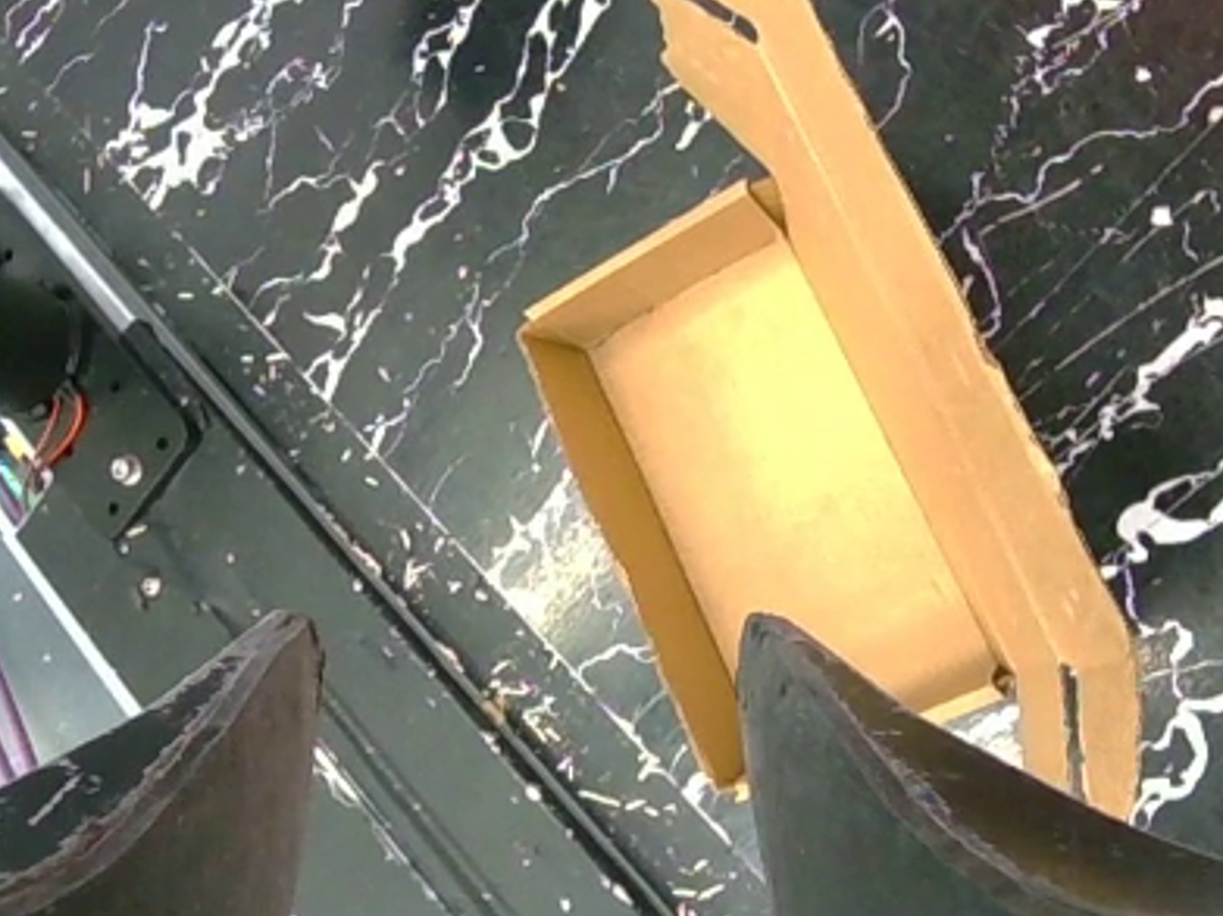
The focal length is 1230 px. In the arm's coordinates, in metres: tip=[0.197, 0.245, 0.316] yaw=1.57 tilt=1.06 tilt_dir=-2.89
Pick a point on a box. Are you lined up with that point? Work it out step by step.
Box: at (796, 432)
Going straight down, the gripper lands at: (911, 653)
Error right in the picture ≈ -0.036 m
Error up in the picture ≈ 0.079 m
Picture right, in the arm's axes = (cos(yaw), sin(yaw)) = (cos(1.57), sin(1.57)) = (0.001, 1.000)
Picture up, in the arm's axes = (-sin(yaw), cos(yaw)) = (-1.000, 0.001)
Move = error right · picture right + error up · picture up = -0.036 · (0.001, 1.000) + 0.079 · (-1.000, 0.001) = (-0.079, -0.036) m
New position = tip + move = (0.197, 0.245) + (-0.079, -0.036) = (0.118, 0.209) m
Length of the move = √((-0.079)² + (-0.036)²) = 0.087 m
Lined up (within 0.02 m)? 0.087 ≥ 0.02, so no
